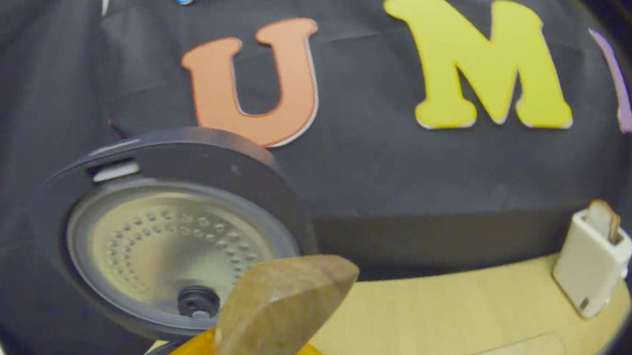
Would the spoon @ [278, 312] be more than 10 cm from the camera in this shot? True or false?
false
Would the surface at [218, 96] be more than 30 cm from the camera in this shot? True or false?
true
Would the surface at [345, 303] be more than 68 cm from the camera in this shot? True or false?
false
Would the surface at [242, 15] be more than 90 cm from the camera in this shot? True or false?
false
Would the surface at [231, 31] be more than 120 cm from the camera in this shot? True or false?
false
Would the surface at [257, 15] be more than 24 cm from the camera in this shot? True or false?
true
